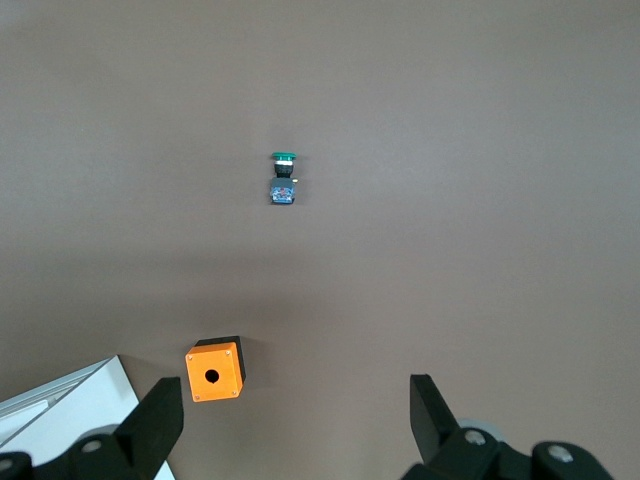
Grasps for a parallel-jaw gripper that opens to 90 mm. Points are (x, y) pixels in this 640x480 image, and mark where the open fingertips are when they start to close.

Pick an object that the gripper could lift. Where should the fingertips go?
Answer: [[267, 176], [302, 179]]

